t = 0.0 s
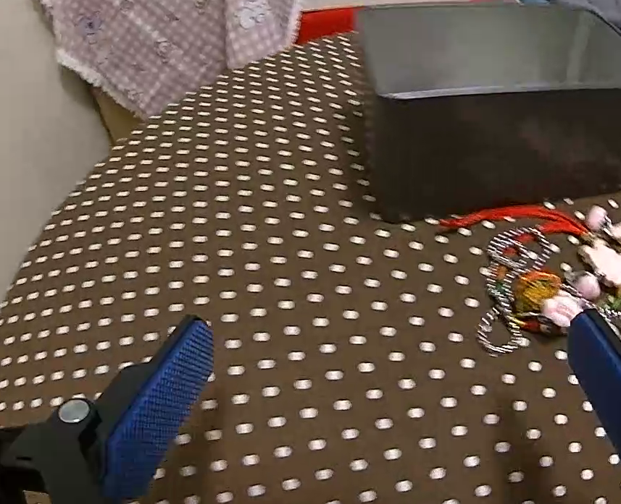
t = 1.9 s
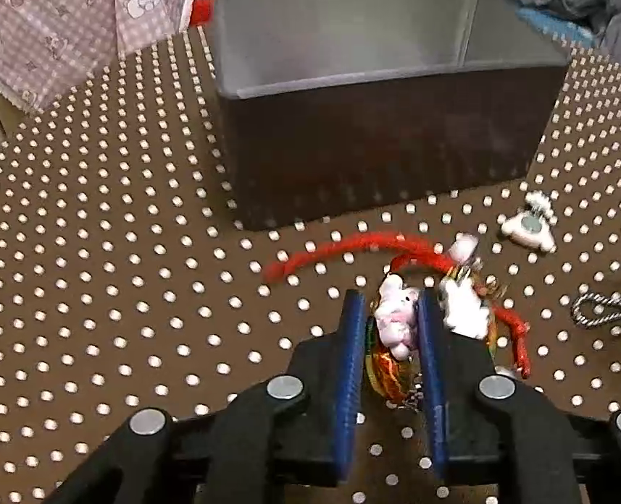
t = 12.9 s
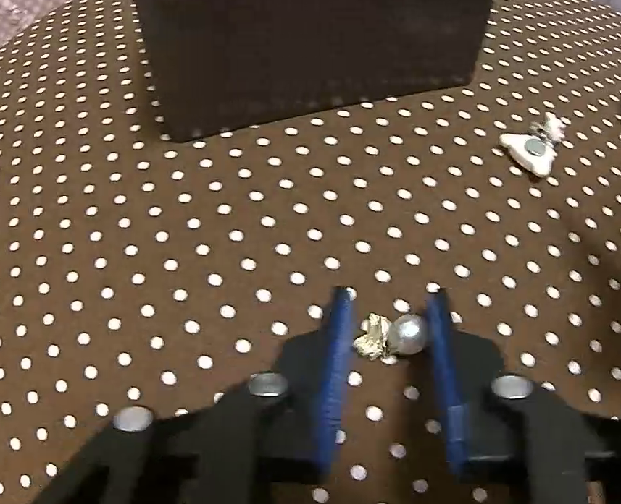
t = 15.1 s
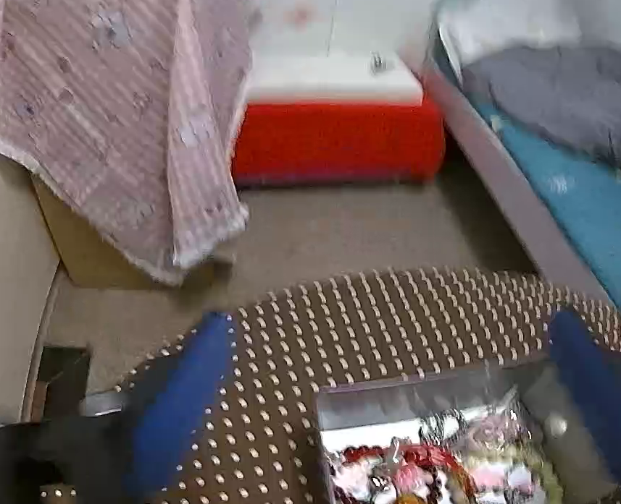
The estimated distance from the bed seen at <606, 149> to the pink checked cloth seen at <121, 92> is 1.16 m.
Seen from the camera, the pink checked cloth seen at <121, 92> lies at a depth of 0.78 m.
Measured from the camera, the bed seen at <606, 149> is 0.96 m away.
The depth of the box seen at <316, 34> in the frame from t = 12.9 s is 0.15 m.
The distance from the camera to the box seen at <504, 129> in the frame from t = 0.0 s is 0.16 m.
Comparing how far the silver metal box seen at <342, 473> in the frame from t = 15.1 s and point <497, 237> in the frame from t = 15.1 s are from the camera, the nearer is the silver metal box seen at <342, 473> in the frame from t = 15.1 s.
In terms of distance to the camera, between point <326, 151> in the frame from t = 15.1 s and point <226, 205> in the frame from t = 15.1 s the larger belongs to point <326, 151> in the frame from t = 15.1 s.
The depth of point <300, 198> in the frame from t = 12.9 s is 0.15 m.
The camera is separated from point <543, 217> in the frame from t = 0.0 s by 0.19 m.
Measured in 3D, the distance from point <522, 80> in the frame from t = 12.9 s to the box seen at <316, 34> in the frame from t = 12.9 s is 0.11 m.
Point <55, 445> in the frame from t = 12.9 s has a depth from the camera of 0.11 m.
